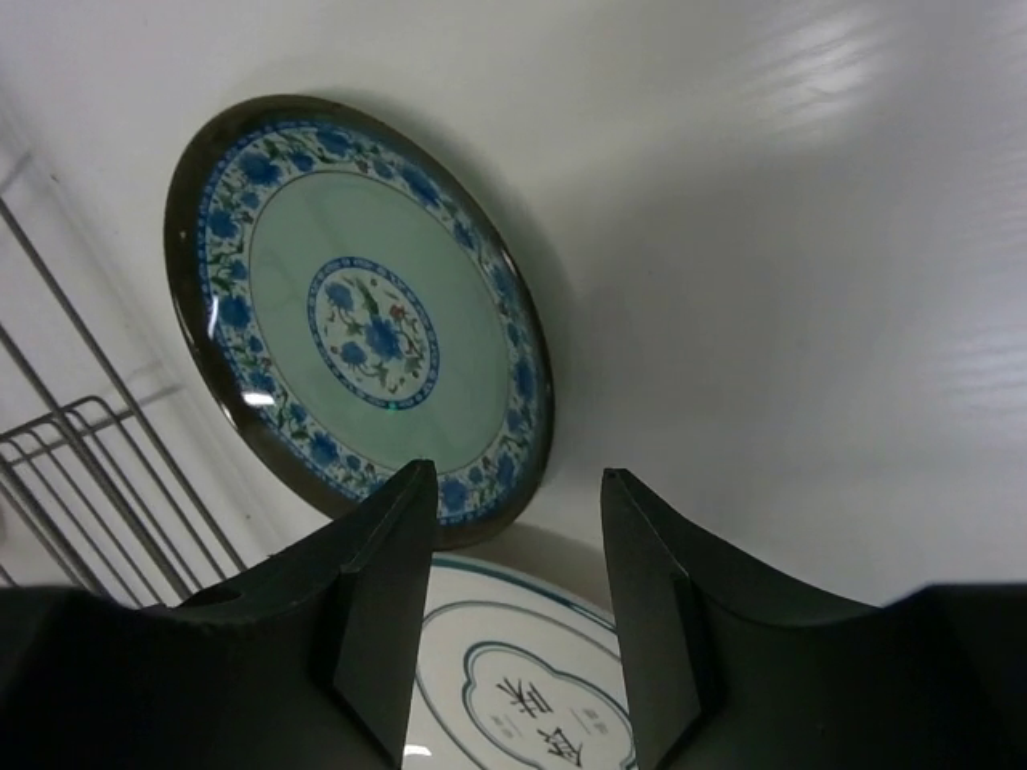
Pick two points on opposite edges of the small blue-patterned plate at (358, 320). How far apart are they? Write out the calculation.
Real size ≈ 14.5 cm
Edges: (249, 102), (469, 541)
Size in pixels = √((469 − 249)² + (541 − 102)²) = 491 px
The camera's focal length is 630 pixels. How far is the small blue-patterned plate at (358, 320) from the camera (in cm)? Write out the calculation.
Distance from the camera = focal length × real size / size in pixels = 630 × 14.5 / 491 = 18.6 cm
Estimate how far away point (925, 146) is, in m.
0.12
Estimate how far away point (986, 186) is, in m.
0.11
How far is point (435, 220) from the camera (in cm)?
17.3
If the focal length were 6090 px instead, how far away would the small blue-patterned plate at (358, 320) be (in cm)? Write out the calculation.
Distance from the camera = focal length × real size / size in pixels = 6090 × 14.5 / 491 = 179.8 cm
